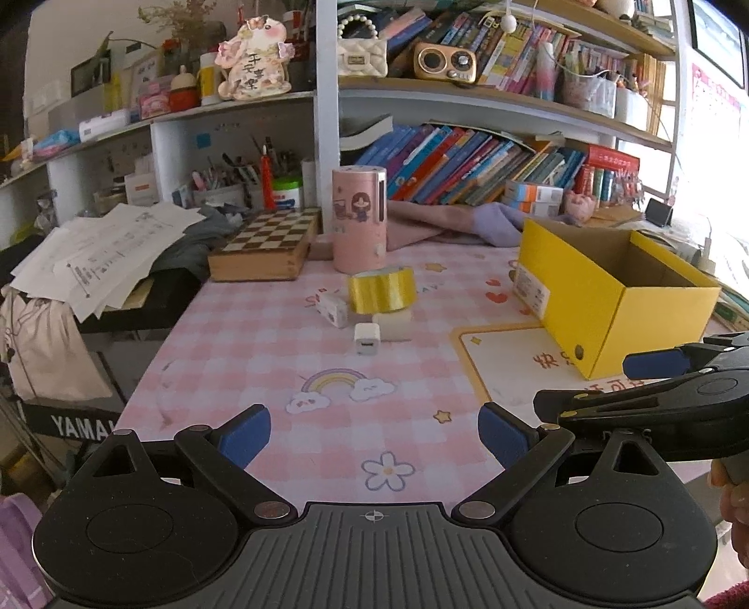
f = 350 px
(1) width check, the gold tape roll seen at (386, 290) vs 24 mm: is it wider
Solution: yes
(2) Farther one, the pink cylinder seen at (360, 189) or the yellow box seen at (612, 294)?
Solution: the pink cylinder
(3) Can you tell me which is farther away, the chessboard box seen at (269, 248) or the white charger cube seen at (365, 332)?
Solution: the chessboard box
